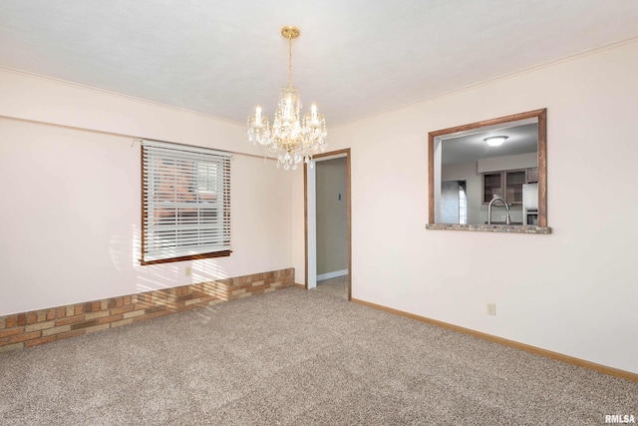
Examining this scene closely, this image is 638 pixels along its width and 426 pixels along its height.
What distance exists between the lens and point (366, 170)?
13.5 feet

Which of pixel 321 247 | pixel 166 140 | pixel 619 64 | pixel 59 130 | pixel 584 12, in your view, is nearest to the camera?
pixel 584 12

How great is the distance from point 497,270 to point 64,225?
4.31 meters

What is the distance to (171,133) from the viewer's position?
3775 mm

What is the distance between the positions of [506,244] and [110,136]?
14.0ft

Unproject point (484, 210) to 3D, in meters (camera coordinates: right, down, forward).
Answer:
(3.76, -0.07, 6.92)

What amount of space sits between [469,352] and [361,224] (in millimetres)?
1972

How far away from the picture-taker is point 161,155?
12.2 ft

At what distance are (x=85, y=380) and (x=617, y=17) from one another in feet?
14.8

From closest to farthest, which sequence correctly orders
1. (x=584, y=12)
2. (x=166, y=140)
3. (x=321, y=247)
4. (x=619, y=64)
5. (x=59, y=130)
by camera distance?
1. (x=584, y=12)
2. (x=619, y=64)
3. (x=59, y=130)
4. (x=166, y=140)
5. (x=321, y=247)

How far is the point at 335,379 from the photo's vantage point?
7.44 feet

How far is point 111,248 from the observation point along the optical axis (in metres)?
3.36

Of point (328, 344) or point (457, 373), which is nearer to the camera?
point (457, 373)

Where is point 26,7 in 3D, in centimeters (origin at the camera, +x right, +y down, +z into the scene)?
(-184, -129, 192)

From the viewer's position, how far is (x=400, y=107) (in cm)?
369

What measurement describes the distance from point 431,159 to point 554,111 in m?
1.14

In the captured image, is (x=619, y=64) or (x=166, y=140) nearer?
(x=619, y=64)

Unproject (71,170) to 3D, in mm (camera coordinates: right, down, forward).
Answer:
(-2526, -437, 3115)

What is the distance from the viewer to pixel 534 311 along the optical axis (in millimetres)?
2729

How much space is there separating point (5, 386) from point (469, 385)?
11.0 ft

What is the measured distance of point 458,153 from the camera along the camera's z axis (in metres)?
6.05

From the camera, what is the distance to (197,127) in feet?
13.2

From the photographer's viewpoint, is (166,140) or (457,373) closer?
(457,373)
